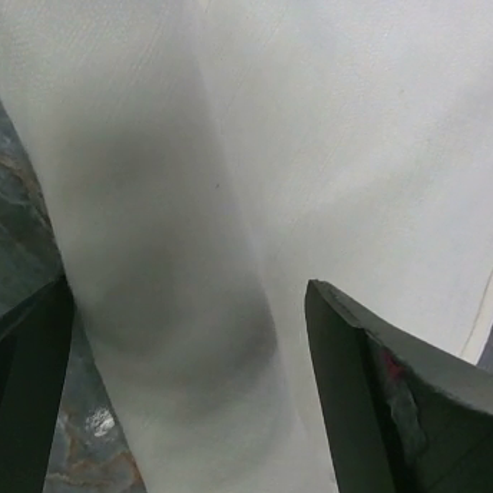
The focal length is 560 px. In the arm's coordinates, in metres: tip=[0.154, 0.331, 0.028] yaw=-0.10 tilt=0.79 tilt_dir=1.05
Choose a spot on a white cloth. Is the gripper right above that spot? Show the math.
White cloth: pixel (281, 79)
Where the gripper would land: (176, 285)
Offset right in the image ≈ 0.036 m
Offset up in the image ≈ 0.057 m
Image right, in the arm's axes = (cos(yaw), sin(yaw)) = (cos(-0.10), sin(-0.10)) = (0.995, -0.100)
Image up, in the arm's axes = (-sin(yaw), cos(yaw)) = (0.100, 0.995)
Move = offset right · image right + offset up · image up = 0.036 · (0.995, -0.100) + 0.057 · (0.100, 0.995) = (0.042, 0.053) m
Goal = tip + move = (0.154, 0.331) + (0.042, 0.053) = (0.196, 0.384) m
Length of the move = √(0.042² + 0.053²) = 0.068 m
Lined up (within 0.02 m)? 0.068 ≥ 0.02, so no
